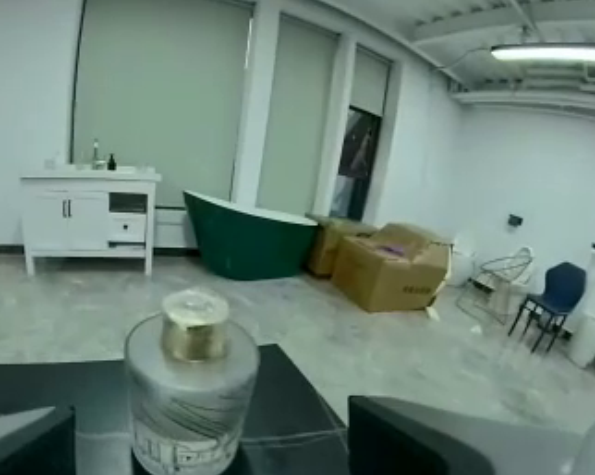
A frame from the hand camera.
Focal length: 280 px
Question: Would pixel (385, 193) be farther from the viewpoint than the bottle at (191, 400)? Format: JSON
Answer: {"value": true}

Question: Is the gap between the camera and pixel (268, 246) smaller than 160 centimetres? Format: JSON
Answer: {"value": false}

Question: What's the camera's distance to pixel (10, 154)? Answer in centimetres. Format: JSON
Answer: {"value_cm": 148.0}

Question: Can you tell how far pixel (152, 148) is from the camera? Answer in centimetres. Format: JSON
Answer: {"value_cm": 227.2}

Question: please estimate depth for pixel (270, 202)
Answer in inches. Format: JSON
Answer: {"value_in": 122.8}

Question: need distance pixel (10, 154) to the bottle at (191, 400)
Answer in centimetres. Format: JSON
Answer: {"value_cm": 275.7}

